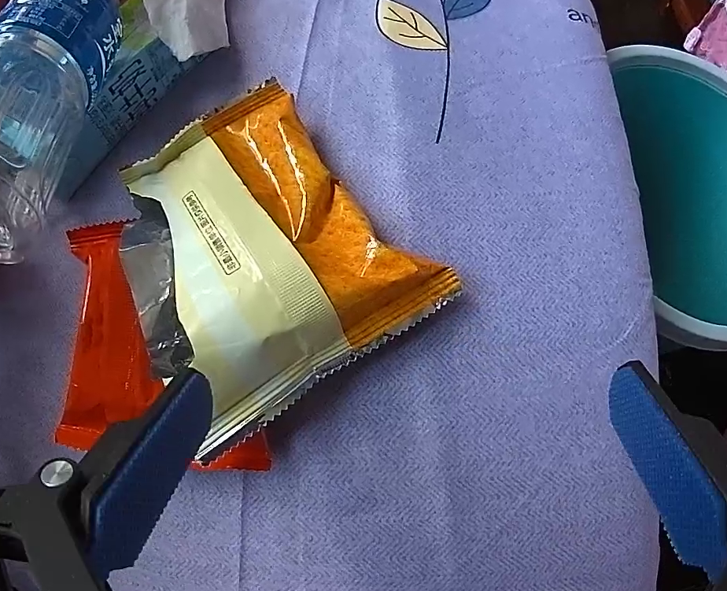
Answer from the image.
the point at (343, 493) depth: 0.17 m.
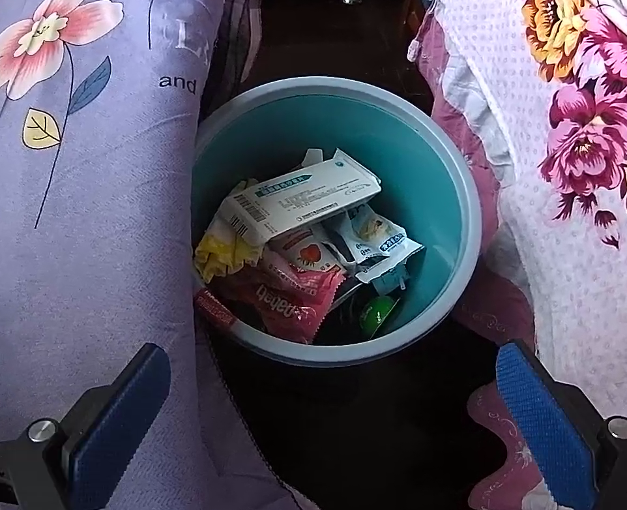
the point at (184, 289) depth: 0.21 m.
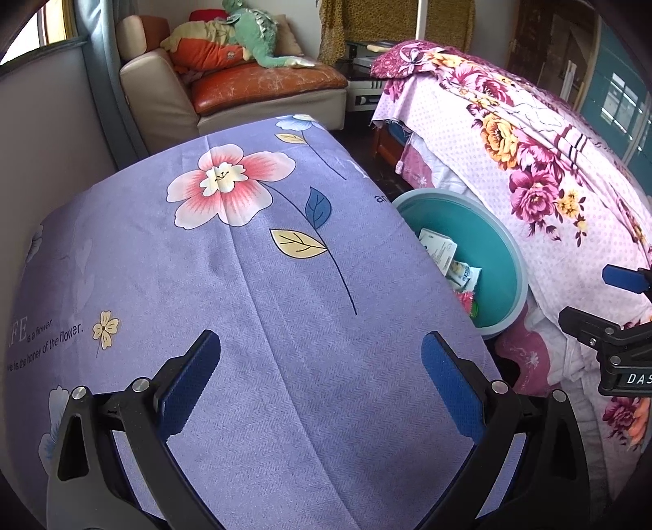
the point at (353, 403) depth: 0.15 m.
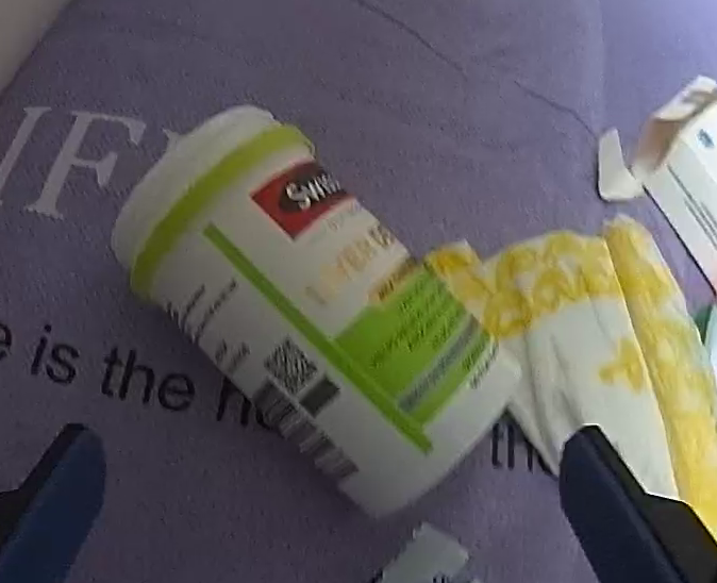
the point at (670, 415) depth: 0.17 m.
